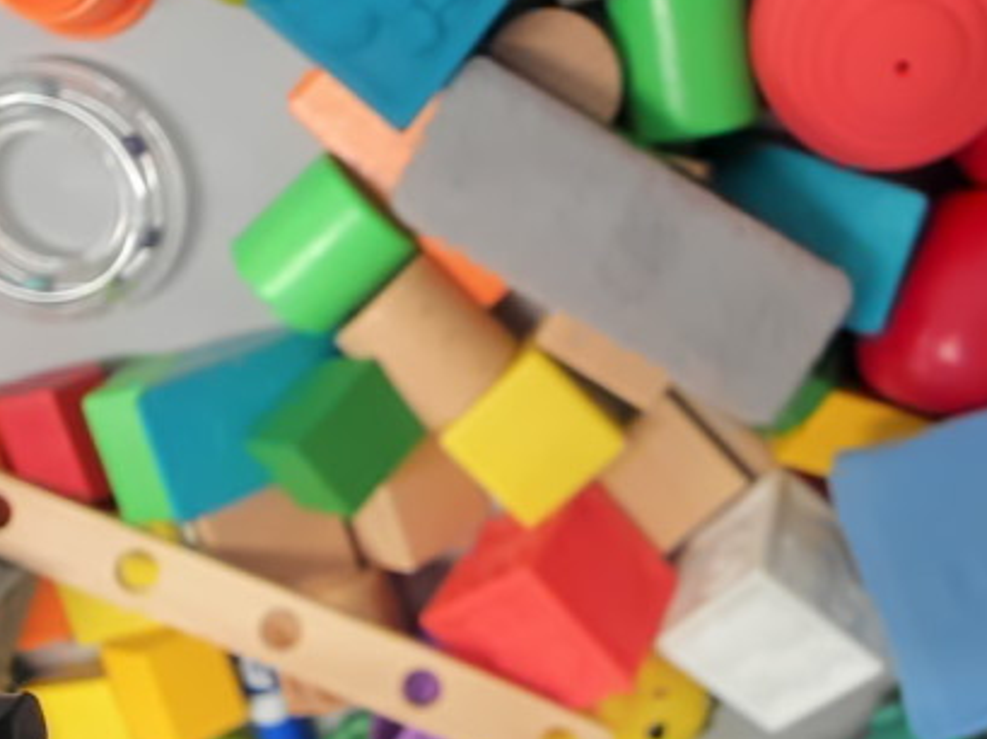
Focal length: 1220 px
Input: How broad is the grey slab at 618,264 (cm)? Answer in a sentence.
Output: Side to side, the width of the grey slab at 618,264 is about 4.9 cm.
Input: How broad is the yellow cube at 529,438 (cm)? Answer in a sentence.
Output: Side to side, the width of the yellow cube at 529,438 is about 4.4 cm.
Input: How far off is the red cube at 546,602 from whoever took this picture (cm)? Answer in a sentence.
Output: Along the camera's viewing axis, the red cube at 546,602 is 38.8 cm out.
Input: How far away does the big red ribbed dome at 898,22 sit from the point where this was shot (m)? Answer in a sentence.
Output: In camera coordinates, the big red ribbed dome at 898,22 has a depth of 0.330 m.
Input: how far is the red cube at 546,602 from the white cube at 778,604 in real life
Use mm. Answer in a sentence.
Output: Taking depth into account, the white cube at 778,604 and the red cube at 546,602 are 75 mm apart.
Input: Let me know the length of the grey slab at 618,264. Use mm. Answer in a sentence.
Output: The span of the grey slab at 618,264 along its longest direction is 127 mm.
